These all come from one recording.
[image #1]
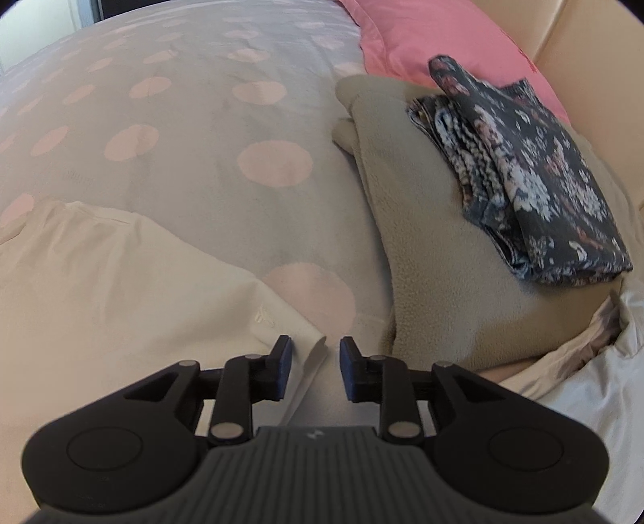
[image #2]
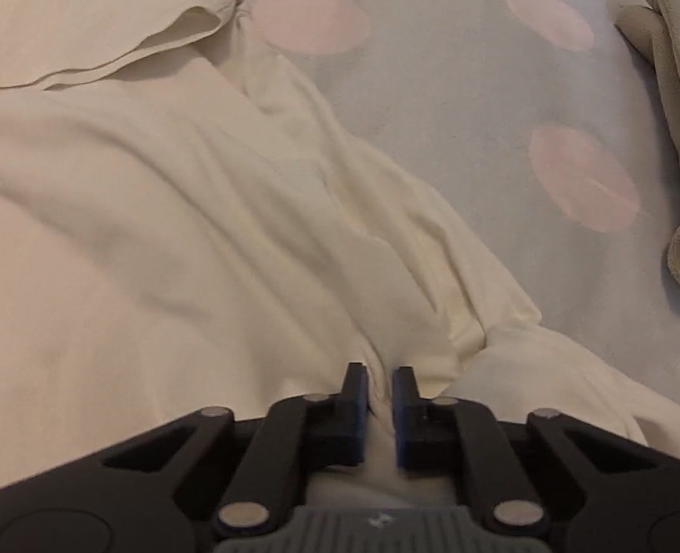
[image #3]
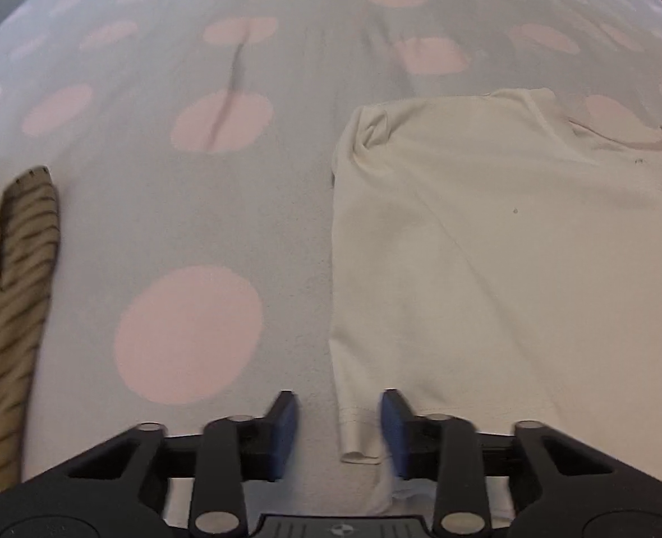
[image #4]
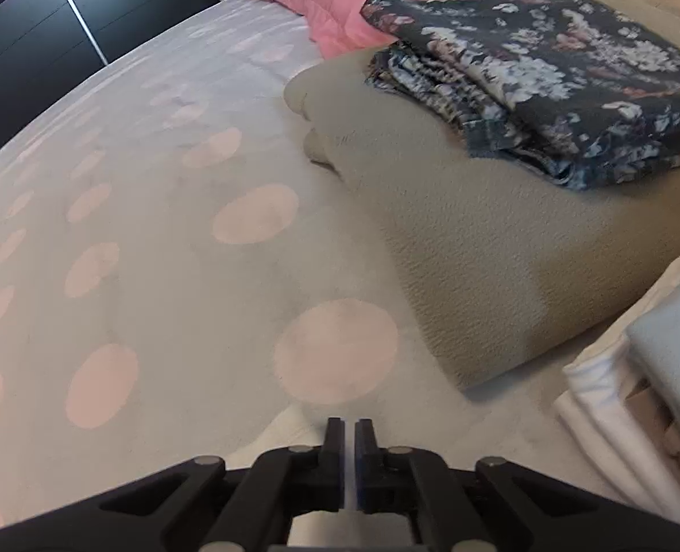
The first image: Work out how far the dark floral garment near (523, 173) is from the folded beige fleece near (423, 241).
9.1 cm.
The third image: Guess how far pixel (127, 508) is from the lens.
5.7 cm.
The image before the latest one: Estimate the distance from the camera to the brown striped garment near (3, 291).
18.1 cm.
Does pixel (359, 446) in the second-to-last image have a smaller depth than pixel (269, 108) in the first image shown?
Yes.
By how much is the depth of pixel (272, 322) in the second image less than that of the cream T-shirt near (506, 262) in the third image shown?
5.4 cm.
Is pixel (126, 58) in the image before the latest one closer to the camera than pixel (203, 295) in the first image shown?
No.
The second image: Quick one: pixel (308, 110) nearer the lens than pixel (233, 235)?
No.
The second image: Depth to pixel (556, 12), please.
28.6 cm.
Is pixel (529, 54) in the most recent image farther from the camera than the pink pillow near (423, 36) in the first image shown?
No.
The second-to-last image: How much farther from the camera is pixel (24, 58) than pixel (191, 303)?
18.4 cm.
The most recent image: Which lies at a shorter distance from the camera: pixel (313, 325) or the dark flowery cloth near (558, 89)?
The dark flowery cloth near (558, 89).
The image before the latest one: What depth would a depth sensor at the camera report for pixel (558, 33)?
37.6 cm.
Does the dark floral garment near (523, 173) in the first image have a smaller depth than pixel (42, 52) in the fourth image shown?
Yes.
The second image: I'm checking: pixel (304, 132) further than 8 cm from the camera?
Yes.
